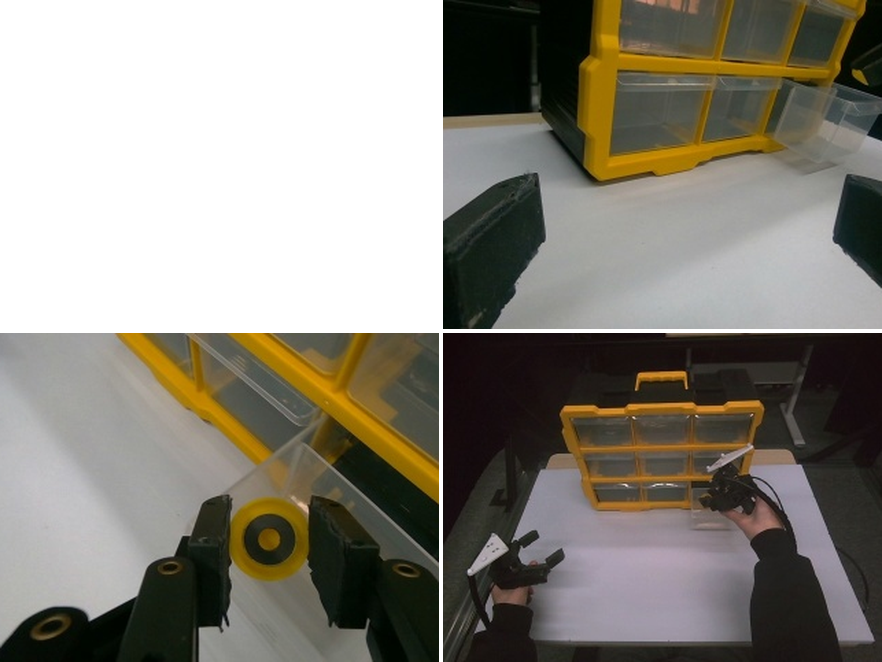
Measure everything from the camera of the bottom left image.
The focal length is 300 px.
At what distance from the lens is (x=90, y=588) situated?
0.743 ft

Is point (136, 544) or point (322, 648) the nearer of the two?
point (322, 648)

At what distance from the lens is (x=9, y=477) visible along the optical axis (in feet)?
0.879

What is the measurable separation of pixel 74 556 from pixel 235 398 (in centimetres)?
17.6

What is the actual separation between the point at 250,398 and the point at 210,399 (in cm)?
6.0

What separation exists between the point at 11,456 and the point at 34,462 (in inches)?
0.89

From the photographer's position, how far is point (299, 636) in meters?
0.207

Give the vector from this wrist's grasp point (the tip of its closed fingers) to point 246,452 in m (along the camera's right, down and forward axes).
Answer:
(0.007, -0.045, 0.145)

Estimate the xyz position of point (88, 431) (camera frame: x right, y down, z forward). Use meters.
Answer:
(-0.122, -0.062, 0.286)

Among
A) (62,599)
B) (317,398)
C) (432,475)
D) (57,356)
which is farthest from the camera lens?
(57,356)

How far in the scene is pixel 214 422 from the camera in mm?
269

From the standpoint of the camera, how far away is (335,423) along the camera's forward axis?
17.3 cm

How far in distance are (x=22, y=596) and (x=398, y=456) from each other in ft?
0.859

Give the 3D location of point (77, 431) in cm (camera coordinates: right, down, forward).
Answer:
(-13.2, -6.2, 28.6)

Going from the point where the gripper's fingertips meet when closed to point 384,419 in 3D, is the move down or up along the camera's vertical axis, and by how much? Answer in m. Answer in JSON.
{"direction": "up", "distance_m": 0.043}

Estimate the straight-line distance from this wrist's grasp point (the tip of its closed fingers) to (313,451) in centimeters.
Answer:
6.3

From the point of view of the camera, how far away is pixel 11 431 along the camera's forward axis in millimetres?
289

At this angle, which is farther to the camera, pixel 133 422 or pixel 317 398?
pixel 133 422

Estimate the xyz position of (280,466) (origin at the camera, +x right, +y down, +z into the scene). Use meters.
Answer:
(0.034, -0.017, 0.165)

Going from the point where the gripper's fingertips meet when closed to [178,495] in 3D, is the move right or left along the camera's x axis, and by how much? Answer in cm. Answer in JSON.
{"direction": "left", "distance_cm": 5.0}

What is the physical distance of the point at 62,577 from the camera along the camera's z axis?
0.231 m

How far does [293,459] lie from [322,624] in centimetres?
12.4

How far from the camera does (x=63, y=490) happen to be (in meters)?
0.261

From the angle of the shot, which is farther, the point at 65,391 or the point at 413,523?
the point at 65,391

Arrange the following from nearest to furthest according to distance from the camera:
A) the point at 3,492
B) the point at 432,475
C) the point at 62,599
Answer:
the point at 432,475 < the point at 62,599 < the point at 3,492

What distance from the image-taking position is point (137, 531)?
9.60 inches

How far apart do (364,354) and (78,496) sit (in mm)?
233
